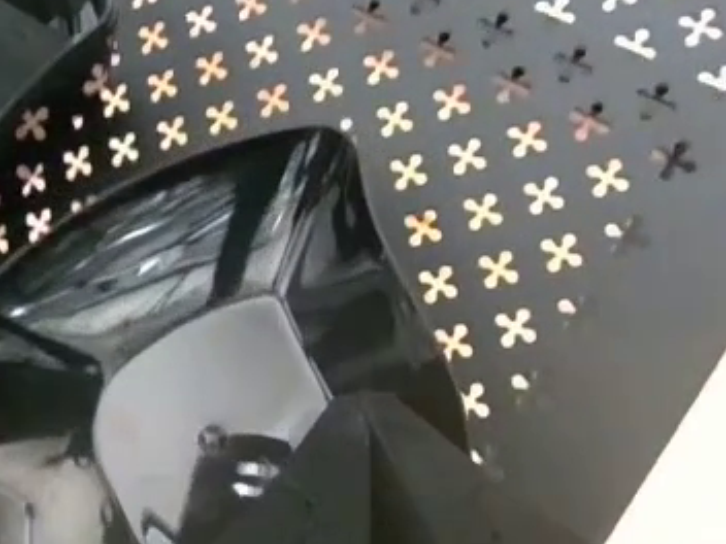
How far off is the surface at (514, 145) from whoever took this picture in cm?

Seen from the camera, the surface at (514, 145) lies at a depth of 13.0 centimeters.

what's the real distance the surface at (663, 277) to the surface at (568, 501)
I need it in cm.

The direct distance between the surface at (663, 277) and the surface at (568, 501) works out to 4.3 centimeters.

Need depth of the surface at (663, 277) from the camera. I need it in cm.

Relative to the camera, the surface at (663, 277) sits at a depth of 12.2 centimeters.

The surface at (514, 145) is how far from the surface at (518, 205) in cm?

The surface at (518, 205) and the surface at (514, 145) sit about 1.2 centimeters from each other.

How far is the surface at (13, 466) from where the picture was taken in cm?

From where the picture was taken, the surface at (13, 466) is about 12.9 centimeters away.

